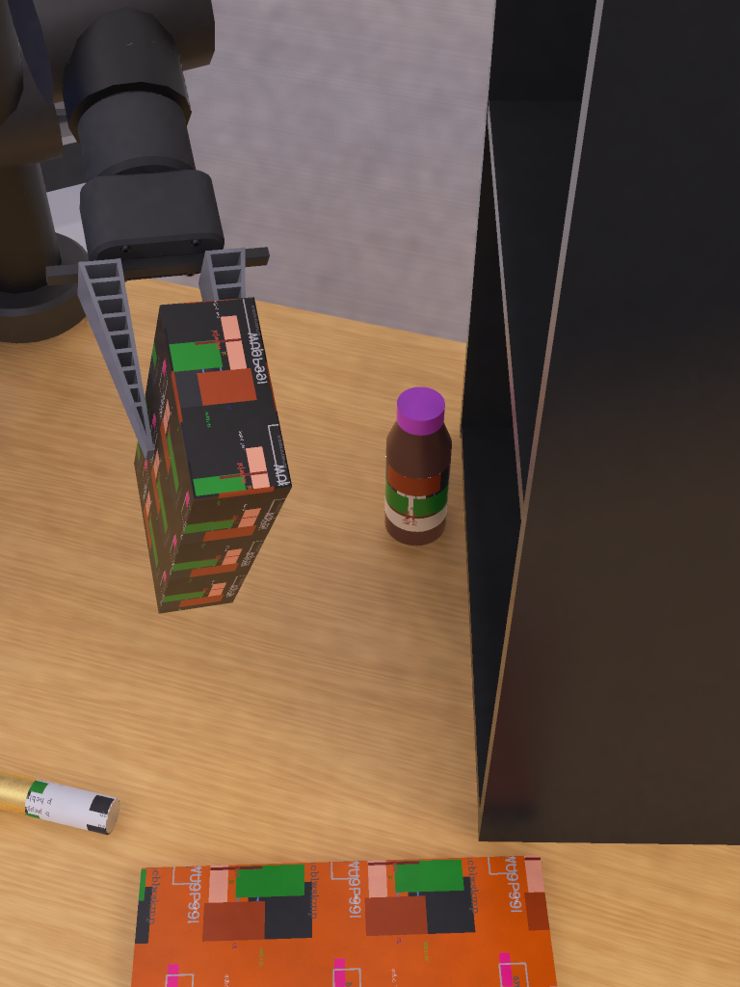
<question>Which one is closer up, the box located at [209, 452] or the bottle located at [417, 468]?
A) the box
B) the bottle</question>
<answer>A)</answer>
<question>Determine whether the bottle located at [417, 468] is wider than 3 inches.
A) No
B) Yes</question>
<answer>A)</answer>
